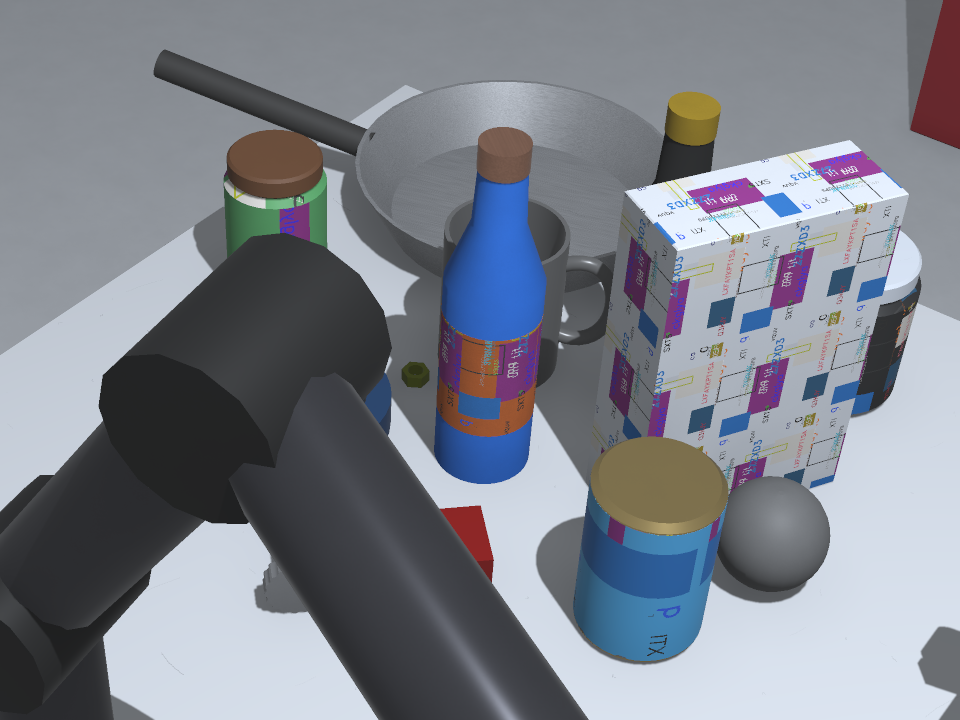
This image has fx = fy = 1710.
**In the actual world, the ball at pixel (773, 534) is how far from the nut at pixel (415, 374), in inches?**
about 11.2 inches

**does the nut at pixel (415, 374) sit further than 100 inches away from the lens**
no

**What's the distance to the box at pixel (748, 311) from the camera position, in inches?**
about 36.9 inches

